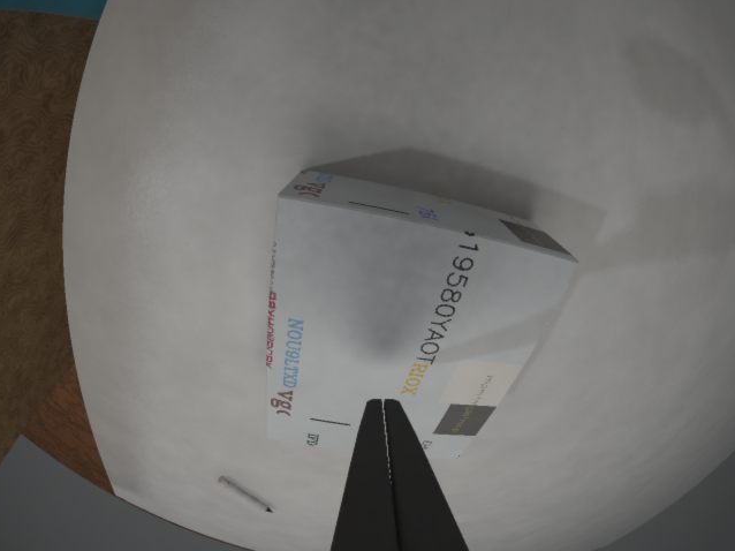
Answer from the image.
What distance lies between the box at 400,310 and the tips of the gripper? Roughly is fine.

4 cm

how far do my fingers have to go to hit the pen, each way
Roughly is fine.

left 14 cm, then down 27 cm, then forward 11 cm

With 3.8 cm more along my pointing direction, would I still be short of the surface at 614,187? Yes or no?

yes

Camera view: the surface at 427,47 left or right of the gripper?

right

Is the surface at 225,284 rightward of where the gripper currently is? Yes or no?

no

The surface at 225,284: how far in front of the fingers, along the direction the hand points? Roughly is fine.

7 cm

What's the sideways correction so the jaws line up with the surface at 614,187? Roughly is fine.

right 14 cm

Determine the axial distance between the fingertips and the surface at 427,47. Roughly is fine.

5 cm

